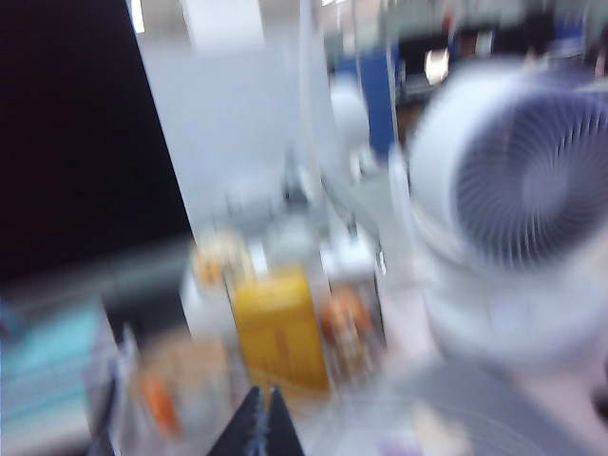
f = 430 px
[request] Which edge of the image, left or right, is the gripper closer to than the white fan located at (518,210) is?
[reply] left
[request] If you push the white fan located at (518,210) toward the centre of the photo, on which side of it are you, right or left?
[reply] right
